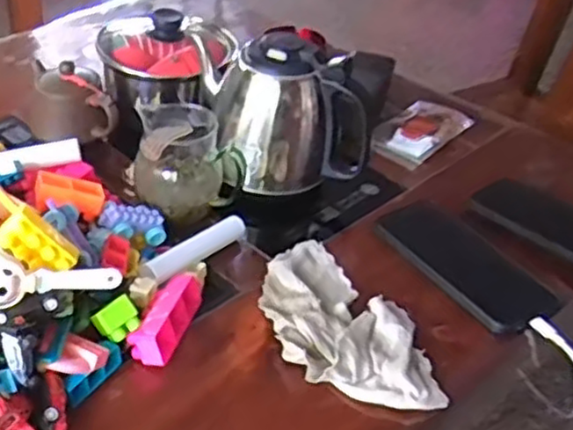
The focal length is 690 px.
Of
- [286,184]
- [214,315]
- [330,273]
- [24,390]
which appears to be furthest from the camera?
[286,184]

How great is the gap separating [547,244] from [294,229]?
0.237 m

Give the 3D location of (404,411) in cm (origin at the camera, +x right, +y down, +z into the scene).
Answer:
(8.5, 15.0, 54.5)

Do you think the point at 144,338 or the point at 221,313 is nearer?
the point at 144,338

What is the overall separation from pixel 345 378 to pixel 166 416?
0.465 ft

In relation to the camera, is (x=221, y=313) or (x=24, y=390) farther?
(x=221, y=313)

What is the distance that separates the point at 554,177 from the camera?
2.909 ft

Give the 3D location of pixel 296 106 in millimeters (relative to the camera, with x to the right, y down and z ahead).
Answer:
(4, -105, 709)

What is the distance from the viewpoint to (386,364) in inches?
21.94

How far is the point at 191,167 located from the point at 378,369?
0.884 ft

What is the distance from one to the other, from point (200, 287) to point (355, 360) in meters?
0.150

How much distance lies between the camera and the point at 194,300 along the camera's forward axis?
59.5cm

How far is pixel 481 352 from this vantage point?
24.12 inches

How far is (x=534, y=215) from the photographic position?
0.785m

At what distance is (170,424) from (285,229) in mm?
338

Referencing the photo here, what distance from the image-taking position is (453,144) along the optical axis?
90.1cm

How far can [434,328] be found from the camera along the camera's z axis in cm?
62.9

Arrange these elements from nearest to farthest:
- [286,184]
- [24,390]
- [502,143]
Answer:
[24,390], [286,184], [502,143]

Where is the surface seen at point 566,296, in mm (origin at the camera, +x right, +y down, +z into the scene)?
(252, 81, 723)

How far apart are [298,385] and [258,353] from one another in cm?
4.0

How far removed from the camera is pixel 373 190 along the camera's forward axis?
78.1 centimetres

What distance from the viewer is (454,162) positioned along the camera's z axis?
2.952 ft

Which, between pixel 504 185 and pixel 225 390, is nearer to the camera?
pixel 225 390
